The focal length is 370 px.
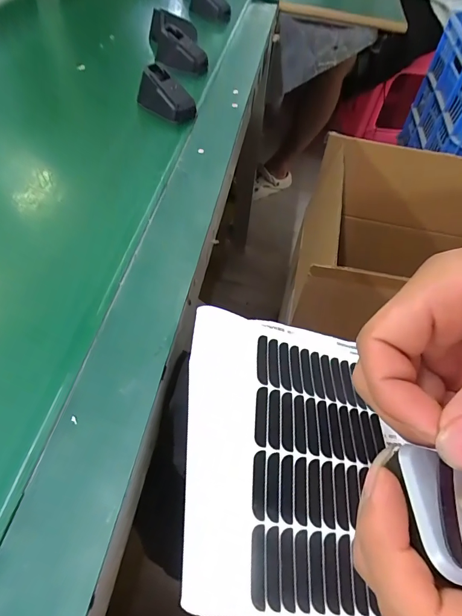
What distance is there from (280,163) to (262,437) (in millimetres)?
1422

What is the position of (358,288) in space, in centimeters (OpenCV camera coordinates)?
(18.9, -2.9, 55.6)

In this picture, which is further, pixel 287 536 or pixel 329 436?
pixel 329 436

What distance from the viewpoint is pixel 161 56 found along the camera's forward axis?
1.756 feet

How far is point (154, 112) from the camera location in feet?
1.474

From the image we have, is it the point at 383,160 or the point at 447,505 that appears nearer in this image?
the point at 447,505

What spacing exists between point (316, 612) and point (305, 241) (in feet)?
2.164

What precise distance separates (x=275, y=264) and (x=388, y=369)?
1.203 m

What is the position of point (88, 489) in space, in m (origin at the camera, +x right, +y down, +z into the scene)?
(-0.078, 0.100, 0.206)

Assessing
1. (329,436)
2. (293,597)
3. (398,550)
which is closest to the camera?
(398,550)

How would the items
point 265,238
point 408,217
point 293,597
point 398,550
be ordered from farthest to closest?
point 265,238
point 408,217
point 293,597
point 398,550

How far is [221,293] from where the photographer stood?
48.83 inches

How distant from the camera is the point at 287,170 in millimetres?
1526

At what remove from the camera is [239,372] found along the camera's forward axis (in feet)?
0.817

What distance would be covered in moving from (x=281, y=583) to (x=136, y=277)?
0.226 metres

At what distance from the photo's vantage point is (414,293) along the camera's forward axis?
0.142m

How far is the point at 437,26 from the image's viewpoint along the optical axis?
1.492m

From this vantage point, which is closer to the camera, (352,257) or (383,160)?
(383,160)

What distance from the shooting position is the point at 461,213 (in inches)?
31.45

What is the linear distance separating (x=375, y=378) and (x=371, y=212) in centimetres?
77.7

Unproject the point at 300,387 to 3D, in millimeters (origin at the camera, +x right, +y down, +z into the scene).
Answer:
(48, 55, 259)

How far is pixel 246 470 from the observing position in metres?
0.223

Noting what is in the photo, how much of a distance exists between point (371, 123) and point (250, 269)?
787 mm
